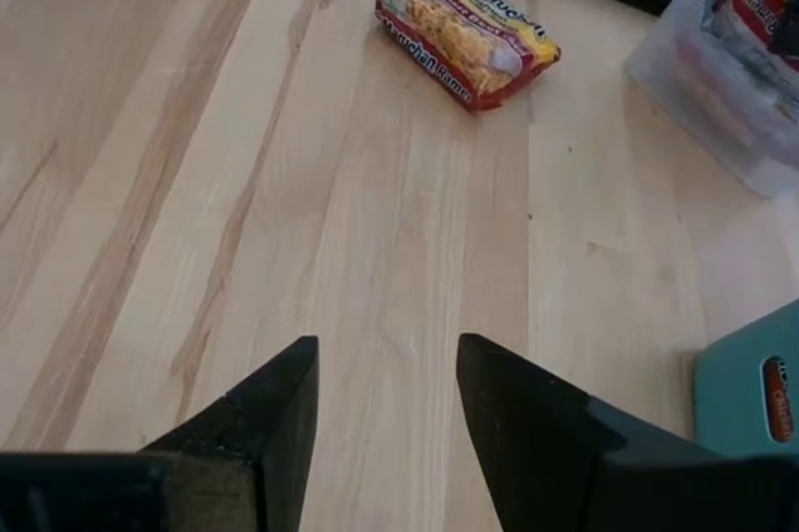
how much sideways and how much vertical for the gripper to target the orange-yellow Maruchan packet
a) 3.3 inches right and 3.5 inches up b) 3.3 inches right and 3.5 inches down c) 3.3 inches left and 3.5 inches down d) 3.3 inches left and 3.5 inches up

a

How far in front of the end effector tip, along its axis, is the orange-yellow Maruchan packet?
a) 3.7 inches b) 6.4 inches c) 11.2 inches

c

